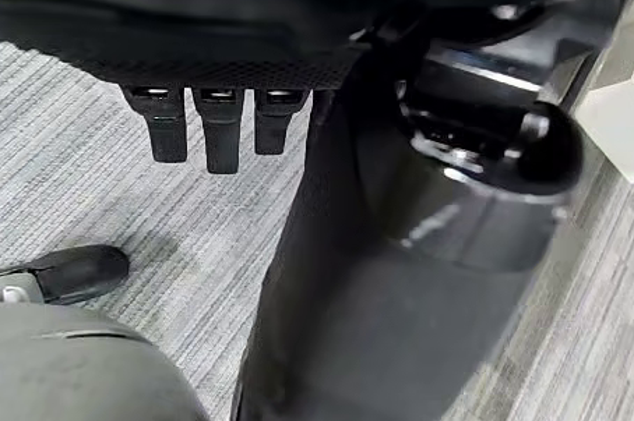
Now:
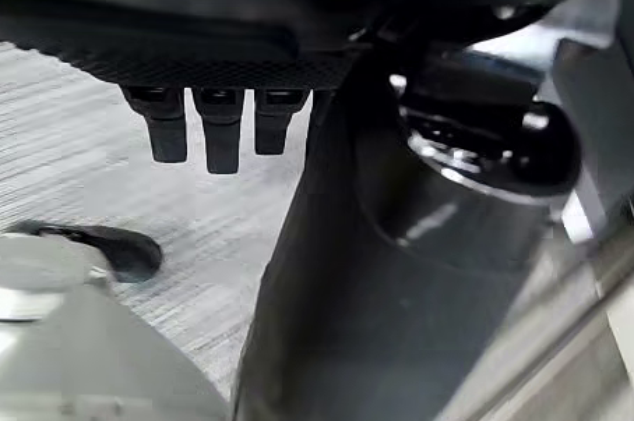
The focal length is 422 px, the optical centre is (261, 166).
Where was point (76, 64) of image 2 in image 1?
on the gripper
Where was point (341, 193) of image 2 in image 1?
on the gripper
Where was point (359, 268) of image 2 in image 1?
on the gripper
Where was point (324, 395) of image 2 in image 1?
on the gripper
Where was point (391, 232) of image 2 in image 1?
on the gripper
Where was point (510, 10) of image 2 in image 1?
on the gripper
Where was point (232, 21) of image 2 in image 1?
on the gripper
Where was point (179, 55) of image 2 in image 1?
on the gripper
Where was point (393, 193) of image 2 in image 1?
on the gripper
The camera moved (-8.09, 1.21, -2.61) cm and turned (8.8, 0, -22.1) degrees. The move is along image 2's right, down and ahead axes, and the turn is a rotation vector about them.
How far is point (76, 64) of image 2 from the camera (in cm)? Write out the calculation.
Same point in image 1: it moves with the camera, so can't triangulate
Depth by eye ~ 8.1 cm
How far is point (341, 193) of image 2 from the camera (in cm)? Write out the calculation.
Same point in image 1: it moves with the camera, so can't triangulate
Depth by eye ~ 6.7 cm
